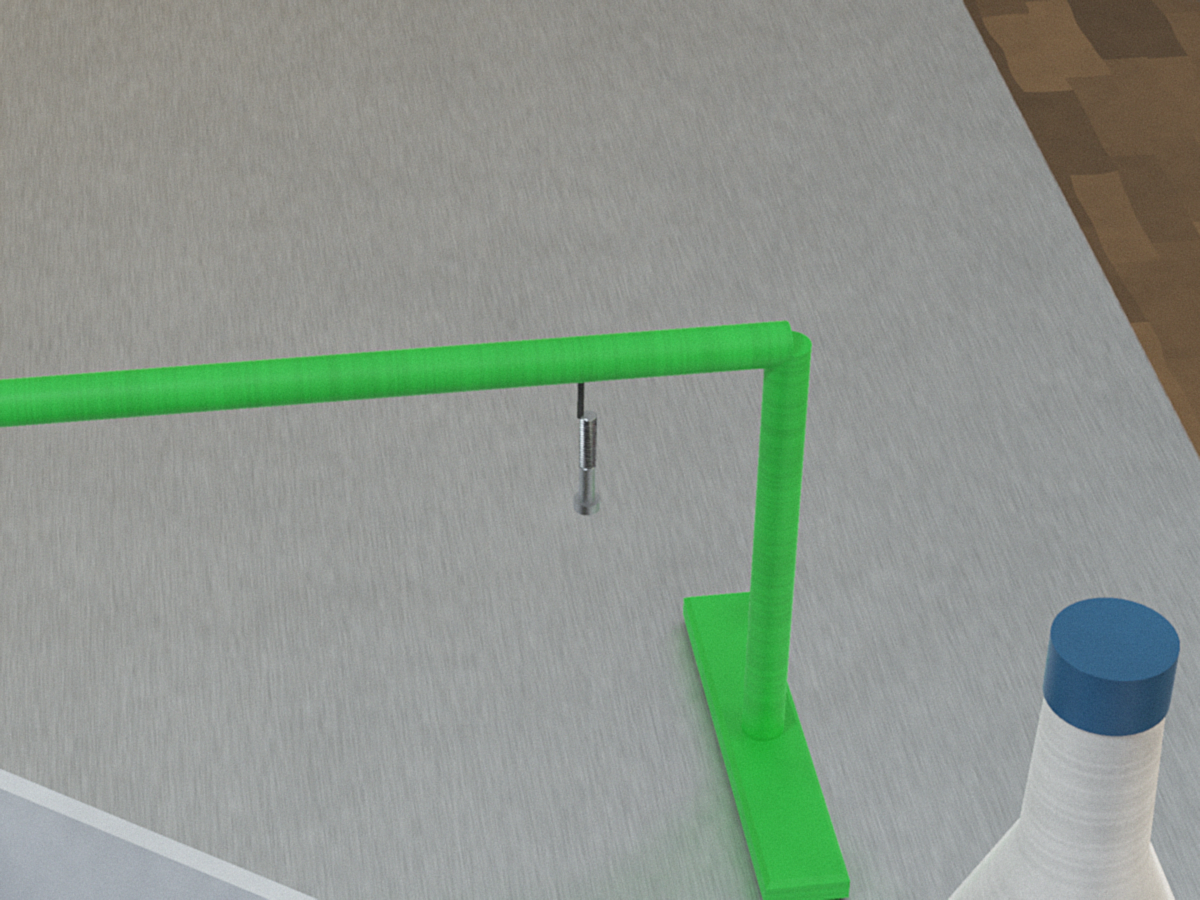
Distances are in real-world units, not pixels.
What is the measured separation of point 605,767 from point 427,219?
38.4 centimetres

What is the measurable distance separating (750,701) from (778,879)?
7.5 centimetres

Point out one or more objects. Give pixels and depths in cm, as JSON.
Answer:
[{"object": "bolt", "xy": [587, 467], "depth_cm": 100.1}]

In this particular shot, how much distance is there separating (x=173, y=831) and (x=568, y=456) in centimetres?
26.6

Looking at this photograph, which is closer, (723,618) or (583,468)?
(583,468)

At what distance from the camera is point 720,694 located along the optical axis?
1104mm

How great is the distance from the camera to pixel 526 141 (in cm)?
144.7

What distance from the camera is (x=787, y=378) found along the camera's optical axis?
0.986m

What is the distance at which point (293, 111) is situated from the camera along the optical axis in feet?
4.810

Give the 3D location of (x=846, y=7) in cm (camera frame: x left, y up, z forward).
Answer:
(-13.0, 23.4, 156.3)

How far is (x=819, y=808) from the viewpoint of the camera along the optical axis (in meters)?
1.056

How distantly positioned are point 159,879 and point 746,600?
442 millimetres

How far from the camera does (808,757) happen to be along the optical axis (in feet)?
3.538

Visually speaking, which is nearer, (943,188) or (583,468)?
(583,468)

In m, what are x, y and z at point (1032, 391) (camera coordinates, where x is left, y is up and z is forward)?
(-0.188, 0.025, 1.285)

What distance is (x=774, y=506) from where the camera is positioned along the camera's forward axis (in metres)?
1.019

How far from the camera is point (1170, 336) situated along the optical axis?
294.4cm

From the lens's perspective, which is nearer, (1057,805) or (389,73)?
(1057,805)
